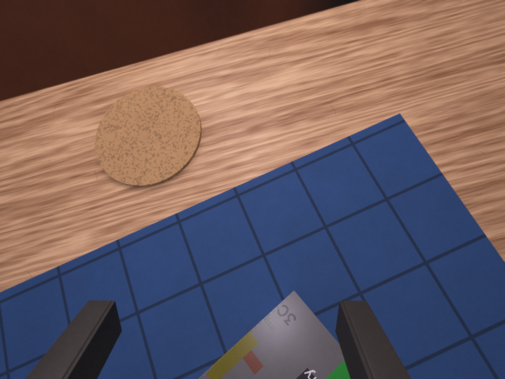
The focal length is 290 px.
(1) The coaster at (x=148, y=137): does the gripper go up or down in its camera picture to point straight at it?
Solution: up
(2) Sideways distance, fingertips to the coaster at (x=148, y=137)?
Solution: left by 82 mm
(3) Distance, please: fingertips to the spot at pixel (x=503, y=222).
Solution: 213 mm
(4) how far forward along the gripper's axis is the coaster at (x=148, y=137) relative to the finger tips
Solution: 164 mm
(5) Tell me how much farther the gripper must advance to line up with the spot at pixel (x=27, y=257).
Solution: 111 mm
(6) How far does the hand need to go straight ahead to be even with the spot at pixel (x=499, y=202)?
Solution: 107 mm
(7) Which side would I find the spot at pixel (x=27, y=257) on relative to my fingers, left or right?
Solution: left
